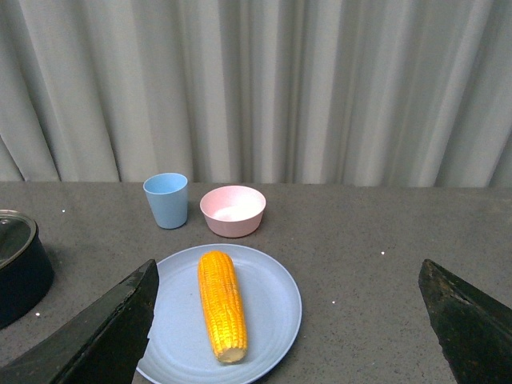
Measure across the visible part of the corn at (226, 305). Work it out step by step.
Actual span ≈ 4.7 cm
Edges: (203, 310), (242, 303)
Span in the image = √((242 − 203)² + (310 − 303)²) = 40 px
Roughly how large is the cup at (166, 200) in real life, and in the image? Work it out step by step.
Actual span ≈ 10.6 cm
Edges: (166, 173), (166, 229)
Span in the image = 229 − 173 = 56 px
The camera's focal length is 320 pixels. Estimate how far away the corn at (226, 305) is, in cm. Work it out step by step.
Depth = focal length × actual span ÷ span in the image = 320 × 4.7 ÷ 40 = 37.6 cm
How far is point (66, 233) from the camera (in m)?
0.579
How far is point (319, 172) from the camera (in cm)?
72.9
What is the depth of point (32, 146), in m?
0.702
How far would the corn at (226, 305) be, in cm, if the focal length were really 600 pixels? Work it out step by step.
Depth = focal length × actual span ÷ span in the image = 600 × 4.7 ÷ 40 = 70.5 cm
